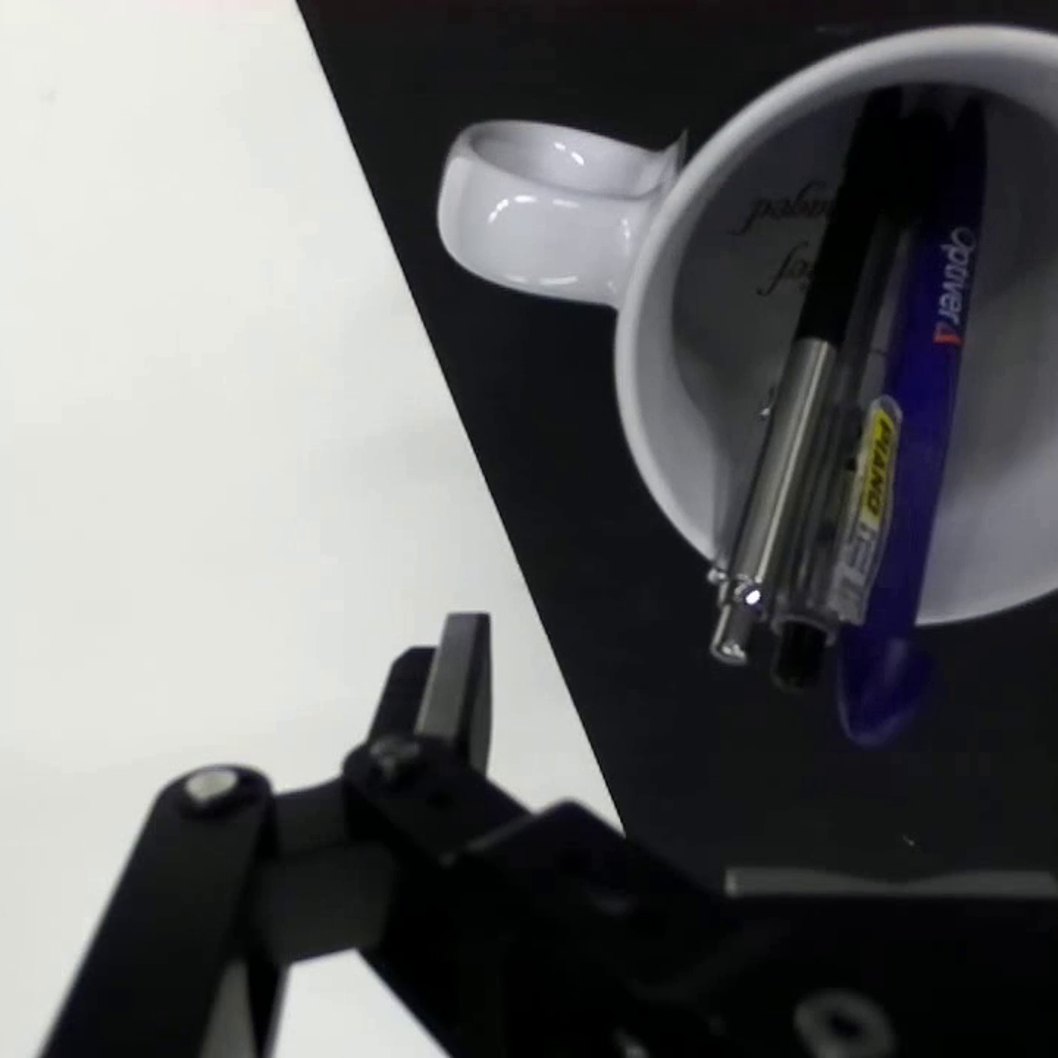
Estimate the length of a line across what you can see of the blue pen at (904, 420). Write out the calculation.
Physical size ≈ 1.4 cm
Edges: (867, 416), (950, 426)
Size in the image = √((950 − 867)² + (426 − 416)²) = 84 px
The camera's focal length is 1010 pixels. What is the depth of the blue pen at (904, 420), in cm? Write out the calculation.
Distance from the camera = focal length × physical size / size in the image = 1010 × 1.4 / 84 = 16.8 cm
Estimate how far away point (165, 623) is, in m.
0.312
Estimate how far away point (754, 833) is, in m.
0.319
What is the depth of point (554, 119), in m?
0.231
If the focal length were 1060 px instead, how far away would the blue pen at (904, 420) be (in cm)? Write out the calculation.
Distance from the camera = focal length × physical size / size in the image = 1060 × 1.4 / 84 = 17.7 cm
